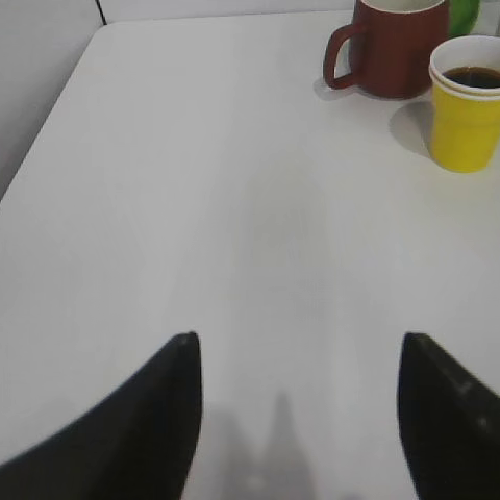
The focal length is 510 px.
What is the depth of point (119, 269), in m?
0.368
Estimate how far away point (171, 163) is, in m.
0.441
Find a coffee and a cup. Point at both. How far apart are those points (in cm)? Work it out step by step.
Coffee: pixel (477, 77), depth ≈ 38.6 cm
Cup: pixel (472, 115), depth ≈ 35.9 cm
Gap across the image ≈ 3.7 cm
Depth gap = 38.6 − 35.9 = 2.7 cm
Total distance = √(gap across the image² + depth gap²) = √(3.7² + 2.7²) = 4.6 cm
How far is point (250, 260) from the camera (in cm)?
36.4
